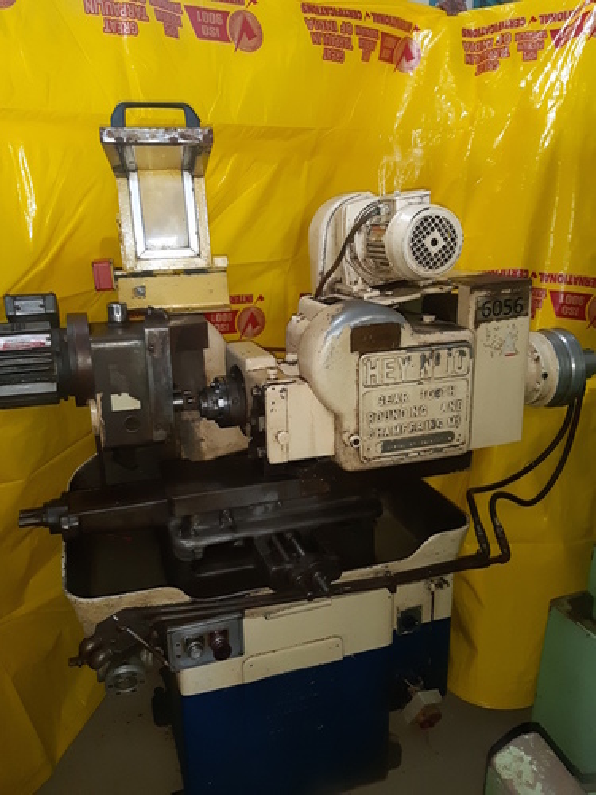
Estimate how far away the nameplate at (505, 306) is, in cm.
157.7
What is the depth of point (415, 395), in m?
1.551
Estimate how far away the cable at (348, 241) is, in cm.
163.9
